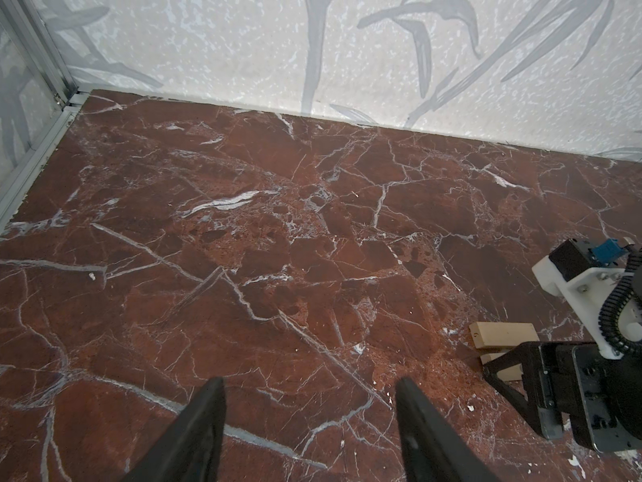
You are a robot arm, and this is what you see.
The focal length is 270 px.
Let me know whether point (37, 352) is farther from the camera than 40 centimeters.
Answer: no
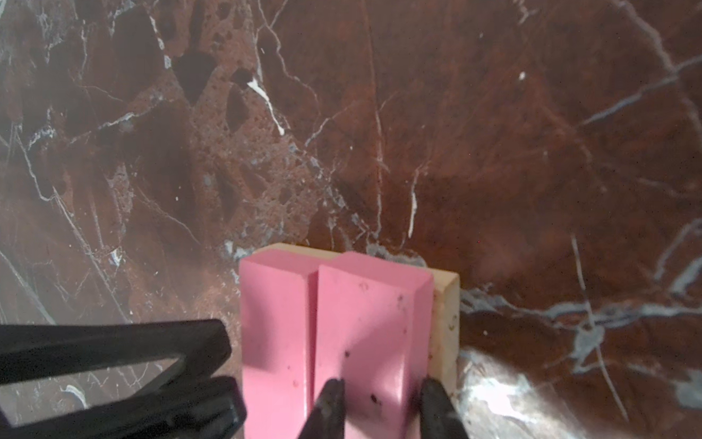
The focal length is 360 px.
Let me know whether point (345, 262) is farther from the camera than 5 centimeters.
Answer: yes
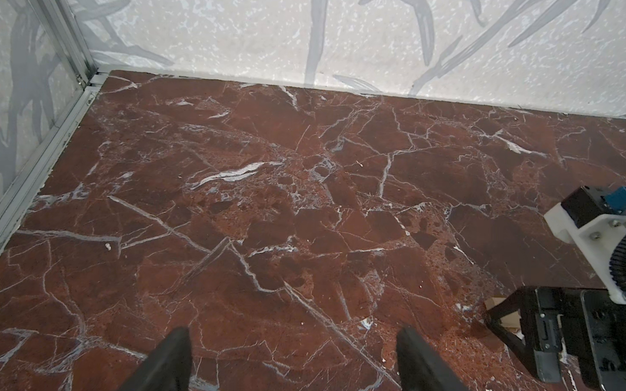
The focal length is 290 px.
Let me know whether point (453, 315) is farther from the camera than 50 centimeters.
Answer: no
